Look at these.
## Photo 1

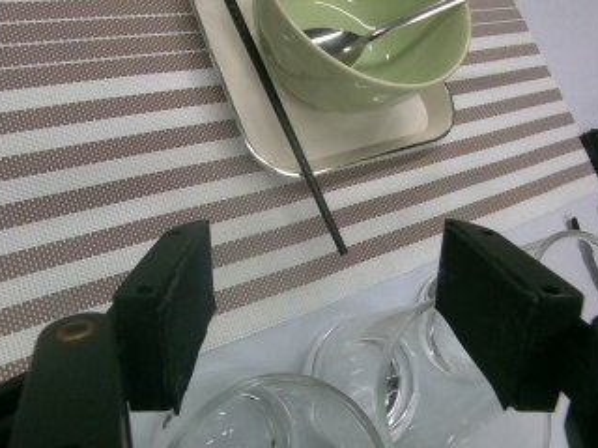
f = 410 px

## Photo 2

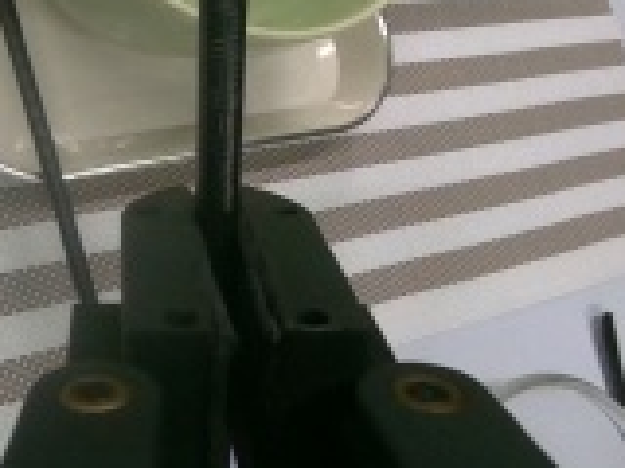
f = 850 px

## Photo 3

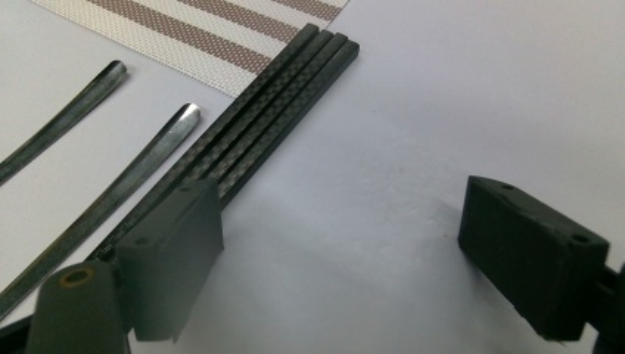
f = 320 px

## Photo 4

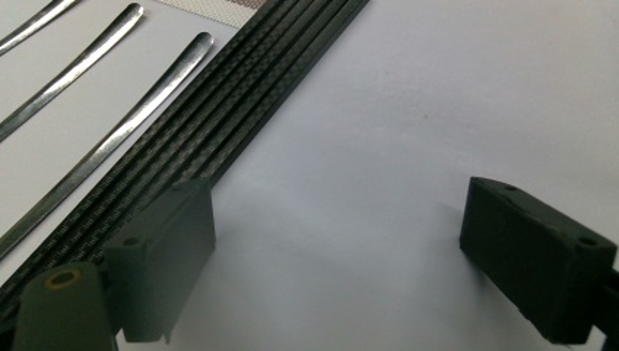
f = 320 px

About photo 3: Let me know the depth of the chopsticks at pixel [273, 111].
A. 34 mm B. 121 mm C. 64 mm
B
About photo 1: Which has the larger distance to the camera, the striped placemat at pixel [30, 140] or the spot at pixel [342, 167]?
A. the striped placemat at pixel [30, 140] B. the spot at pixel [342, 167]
B
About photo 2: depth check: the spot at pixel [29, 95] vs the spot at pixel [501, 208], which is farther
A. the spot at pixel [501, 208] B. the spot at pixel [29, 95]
A
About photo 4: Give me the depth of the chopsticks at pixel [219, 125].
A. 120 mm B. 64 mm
A
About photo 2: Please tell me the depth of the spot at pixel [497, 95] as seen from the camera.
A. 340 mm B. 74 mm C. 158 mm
A
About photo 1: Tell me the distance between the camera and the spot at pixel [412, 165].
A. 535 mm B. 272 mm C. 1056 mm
B
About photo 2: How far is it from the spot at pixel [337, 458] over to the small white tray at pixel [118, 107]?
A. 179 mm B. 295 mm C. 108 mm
A
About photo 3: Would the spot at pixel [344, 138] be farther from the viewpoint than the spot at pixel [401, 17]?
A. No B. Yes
A
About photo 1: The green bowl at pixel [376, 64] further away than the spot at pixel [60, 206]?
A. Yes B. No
A
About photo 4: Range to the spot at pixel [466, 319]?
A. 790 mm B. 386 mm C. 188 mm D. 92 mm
D
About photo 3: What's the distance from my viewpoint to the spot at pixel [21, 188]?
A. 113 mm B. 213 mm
A
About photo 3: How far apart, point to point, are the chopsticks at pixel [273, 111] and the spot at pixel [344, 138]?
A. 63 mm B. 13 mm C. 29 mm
C
